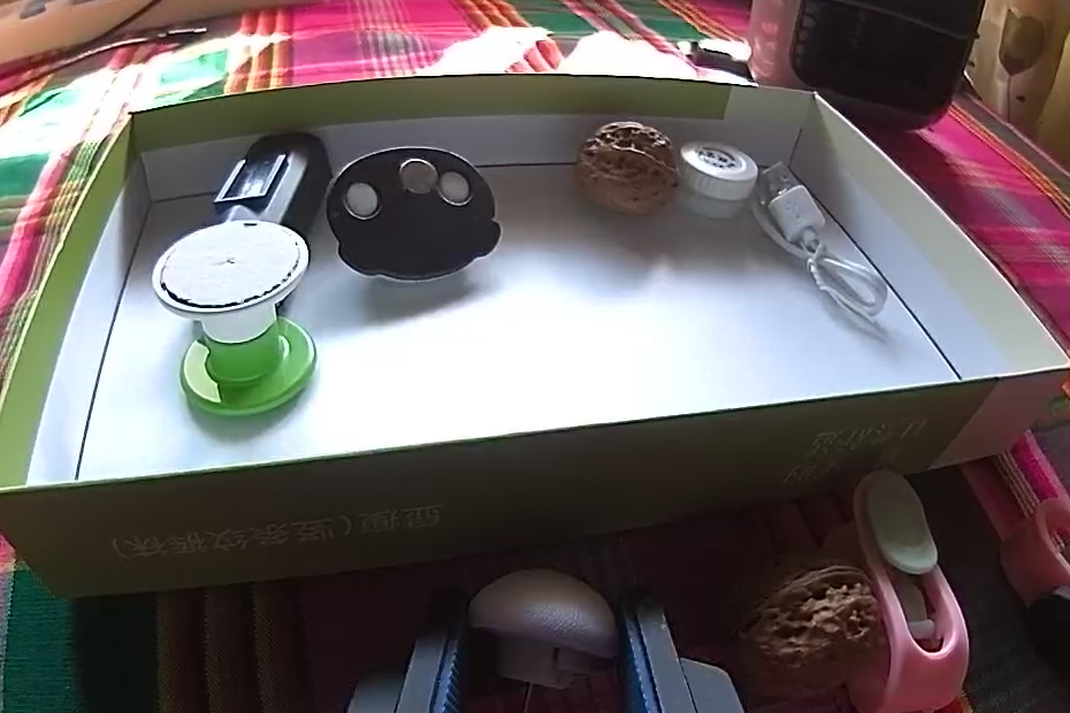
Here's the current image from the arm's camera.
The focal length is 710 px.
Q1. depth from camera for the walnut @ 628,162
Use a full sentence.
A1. The depth of the walnut @ 628,162 is 20.1 centimeters.

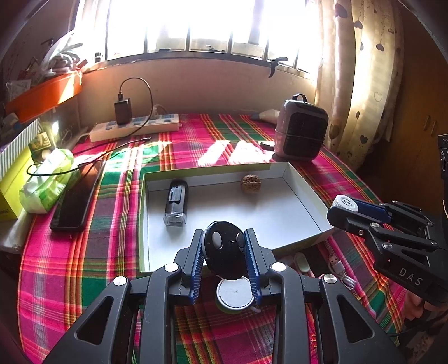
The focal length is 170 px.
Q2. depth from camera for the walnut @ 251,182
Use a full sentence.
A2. The depth of the walnut @ 251,182 is 25.2 centimeters.

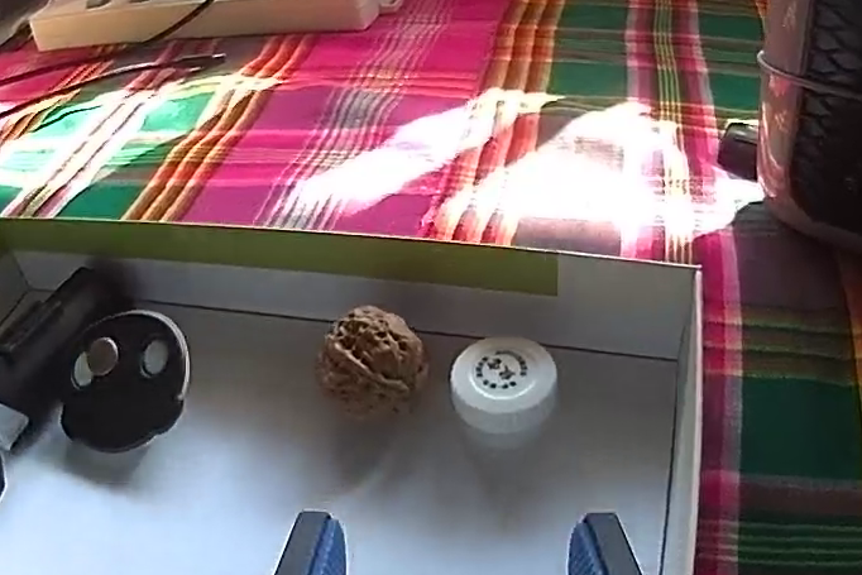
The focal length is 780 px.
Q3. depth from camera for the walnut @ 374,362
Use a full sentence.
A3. The depth of the walnut @ 374,362 is 19.4 centimeters.

